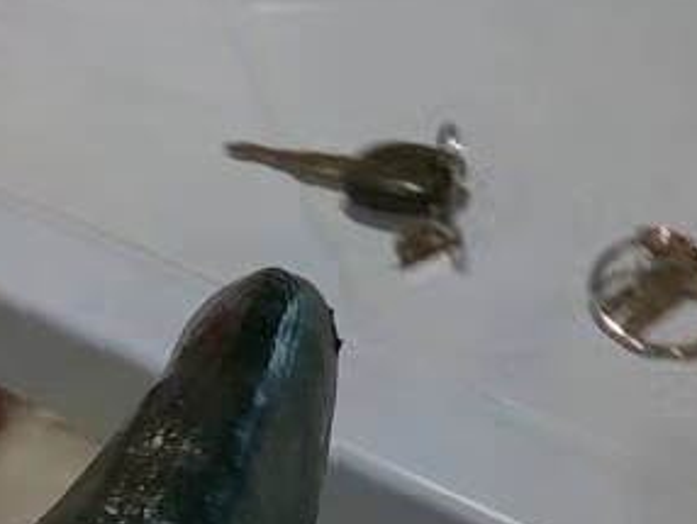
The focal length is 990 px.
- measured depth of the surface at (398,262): 287mm
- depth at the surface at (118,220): 303mm
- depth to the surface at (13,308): 275mm
